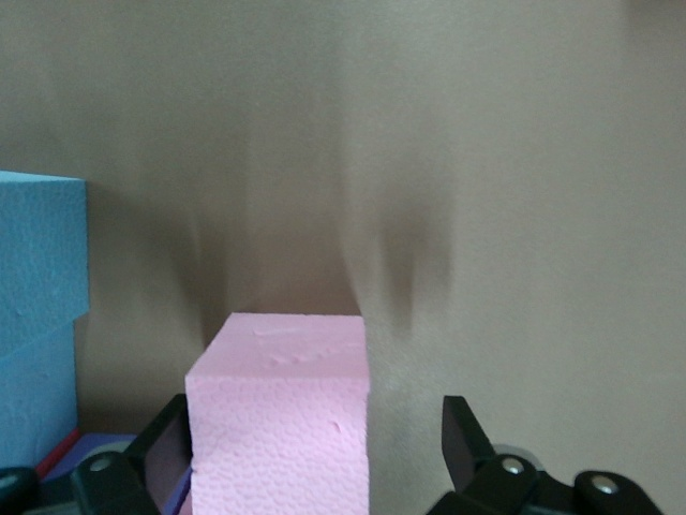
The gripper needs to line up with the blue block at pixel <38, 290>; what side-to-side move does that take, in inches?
Left 4.0 in.
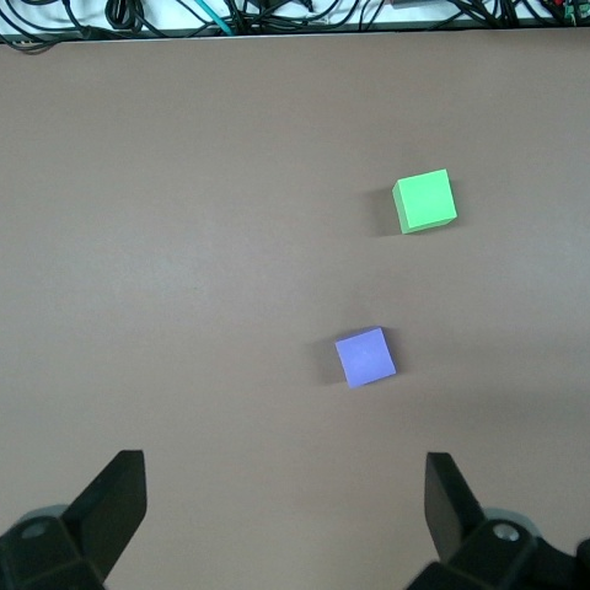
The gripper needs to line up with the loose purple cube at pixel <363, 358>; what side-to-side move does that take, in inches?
Right 2.7 in.
